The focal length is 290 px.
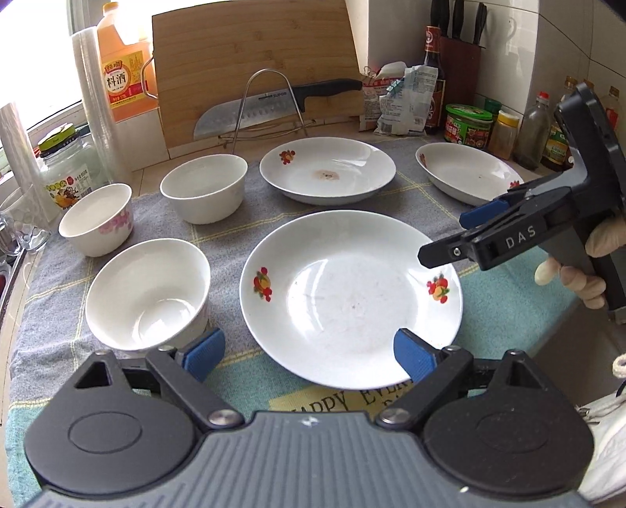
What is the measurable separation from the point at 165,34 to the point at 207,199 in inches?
12.84

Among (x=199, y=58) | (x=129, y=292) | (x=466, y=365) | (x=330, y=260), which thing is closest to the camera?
(x=466, y=365)

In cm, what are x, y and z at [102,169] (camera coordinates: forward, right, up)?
(39.3, -36.0, 16.0)

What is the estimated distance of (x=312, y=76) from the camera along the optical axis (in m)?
0.43

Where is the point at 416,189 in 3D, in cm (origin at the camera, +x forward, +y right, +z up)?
(38.1, 14.8, 10.2)

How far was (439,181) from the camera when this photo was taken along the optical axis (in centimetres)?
34.3

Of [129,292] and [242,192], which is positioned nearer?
[129,292]

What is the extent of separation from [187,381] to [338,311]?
0.569 ft

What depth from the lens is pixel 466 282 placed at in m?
0.26

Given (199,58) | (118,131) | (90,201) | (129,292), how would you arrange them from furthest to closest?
(118,131) → (199,58) → (90,201) → (129,292)

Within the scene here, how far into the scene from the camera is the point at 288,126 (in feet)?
1.67

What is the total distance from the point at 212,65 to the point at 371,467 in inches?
19.89

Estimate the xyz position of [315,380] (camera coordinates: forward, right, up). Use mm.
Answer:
(169, 3, -73)

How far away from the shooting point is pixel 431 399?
6.4 centimetres

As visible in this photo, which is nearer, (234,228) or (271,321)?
(271,321)

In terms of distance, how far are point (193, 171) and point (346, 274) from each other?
24.3 centimetres

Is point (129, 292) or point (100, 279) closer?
point (100, 279)

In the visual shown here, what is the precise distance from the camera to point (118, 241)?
0.29 m

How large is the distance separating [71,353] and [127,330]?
82 mm

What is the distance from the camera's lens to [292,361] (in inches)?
7.27

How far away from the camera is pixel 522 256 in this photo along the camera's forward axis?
0.29 metres

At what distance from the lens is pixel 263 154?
1.539ft

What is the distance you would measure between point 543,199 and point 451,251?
0.252ft
